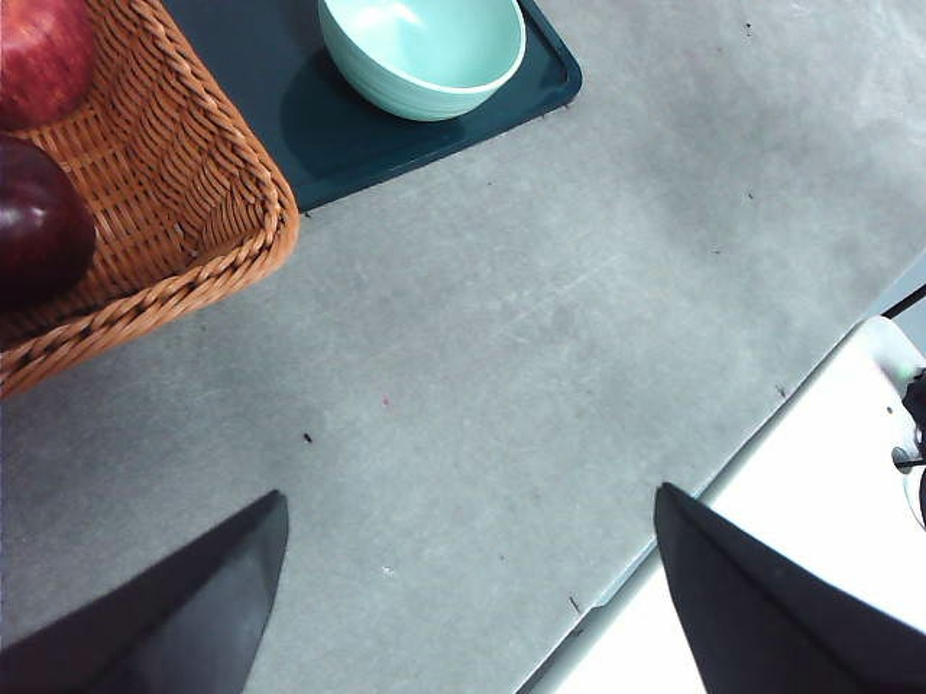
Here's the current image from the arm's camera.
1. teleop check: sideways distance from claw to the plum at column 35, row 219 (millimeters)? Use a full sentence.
Lining my fingers up with the plum at column 35, row 219 takes a sideways move of 158 mm to the left.
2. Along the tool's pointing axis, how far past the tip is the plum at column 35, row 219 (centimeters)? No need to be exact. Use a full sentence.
For the fingertips to be even with the plum at column 35, row 219, the arm must advance 13 cm.
